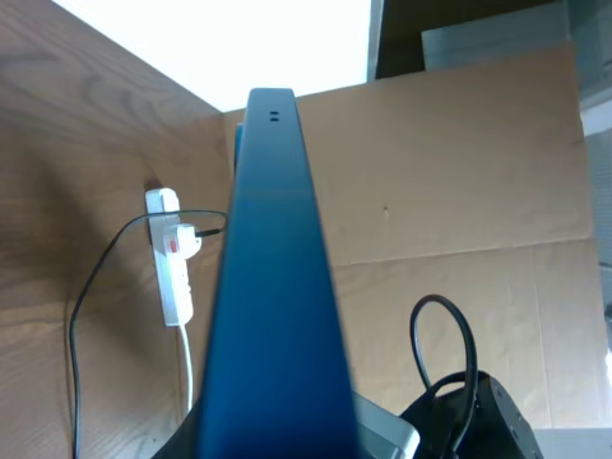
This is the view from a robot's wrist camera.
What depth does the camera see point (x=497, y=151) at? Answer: Roughly 91.5 centimetres.
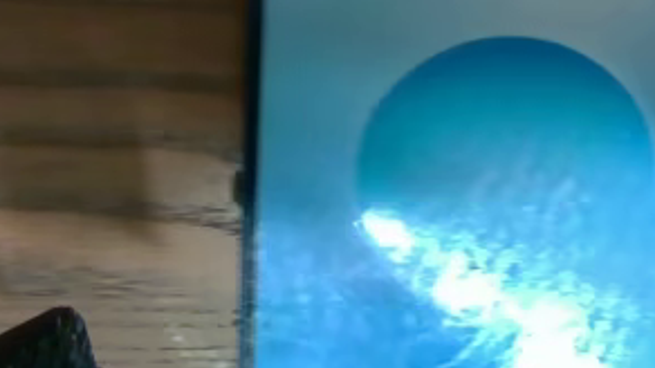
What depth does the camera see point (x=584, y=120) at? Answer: Roughly 10.1 centimetres.
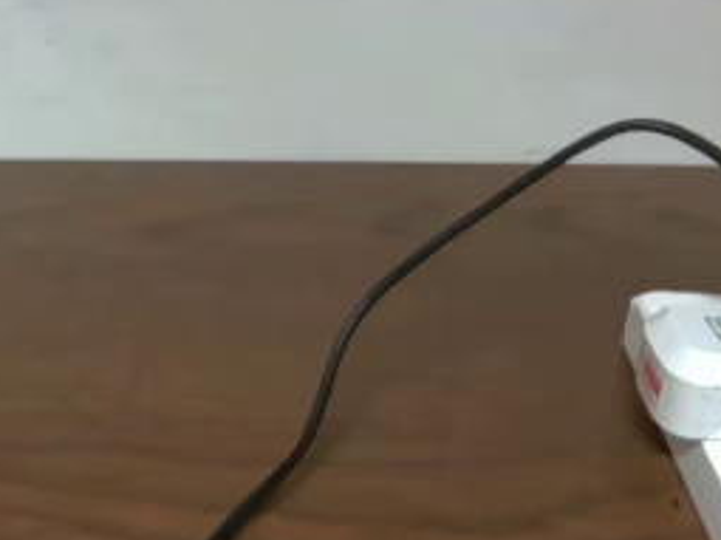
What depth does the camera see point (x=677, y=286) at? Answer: Roughly 47.3 centimetres.
